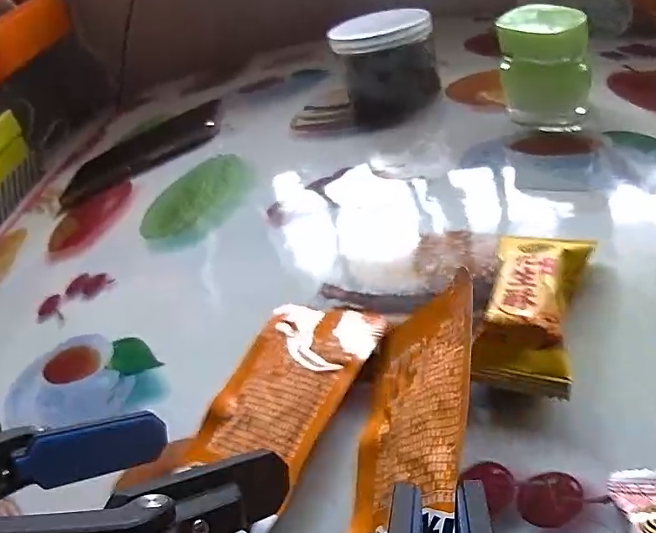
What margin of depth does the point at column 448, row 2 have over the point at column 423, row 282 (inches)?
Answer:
12.2
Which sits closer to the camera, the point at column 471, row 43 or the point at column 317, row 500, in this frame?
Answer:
point at column 317, row 500
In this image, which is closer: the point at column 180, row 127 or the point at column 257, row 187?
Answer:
point at column 257, row 187
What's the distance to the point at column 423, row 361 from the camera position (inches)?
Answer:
6.1
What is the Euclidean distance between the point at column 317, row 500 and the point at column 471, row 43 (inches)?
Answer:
15.9
